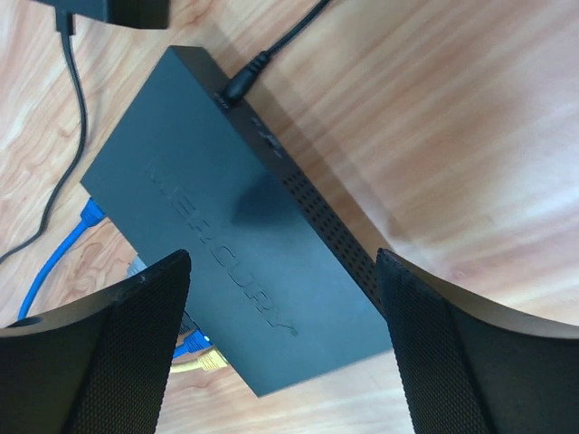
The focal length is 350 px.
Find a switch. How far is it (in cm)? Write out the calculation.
Location: (208, 226)
Edges: (132, 102), (342, 366)
Size in pixels = √((342 − 132)² + (366 − 102)²) = 337 px
Physical size ≈ 15.7 cm
Distance from the camera = focal length × physical size / size in pixels = 350 × 15.7 / 337 = 16.3 cm
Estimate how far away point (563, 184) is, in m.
0.125
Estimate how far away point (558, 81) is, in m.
0.116
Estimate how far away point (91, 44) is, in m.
0.186
